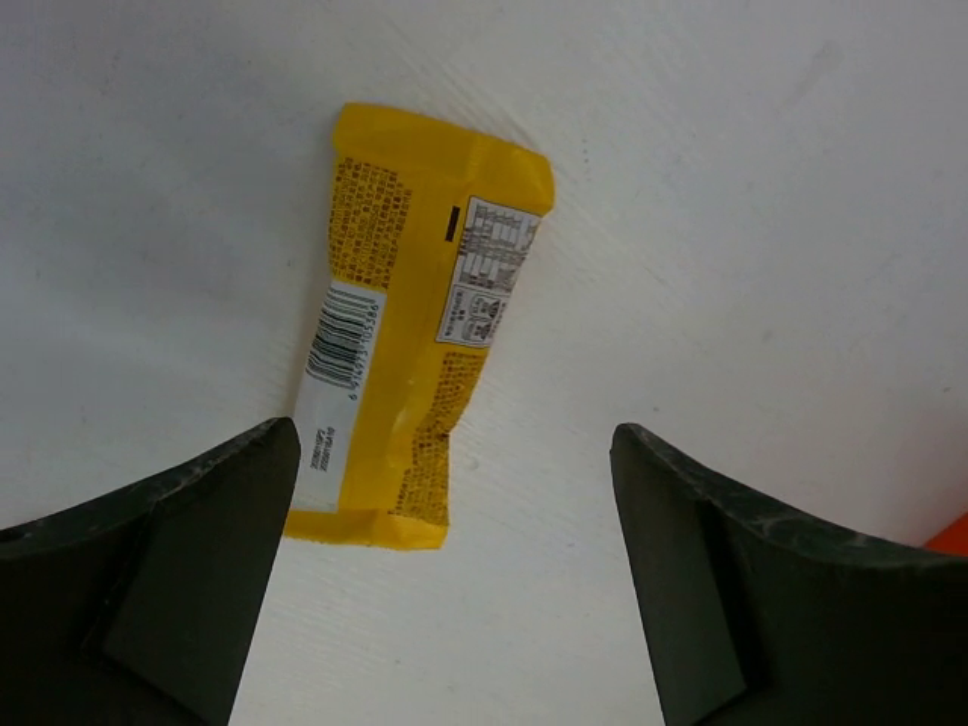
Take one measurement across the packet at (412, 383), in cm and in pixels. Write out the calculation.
Real span: about 13.5 cm
Endpoints: (390, 546), (449, 124)
Span in the image = sqrt((449 - 390)^2 + (546 - 124)^2) = 426 px
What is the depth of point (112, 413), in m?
0.184
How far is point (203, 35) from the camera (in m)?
0.149
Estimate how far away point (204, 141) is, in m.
0.159
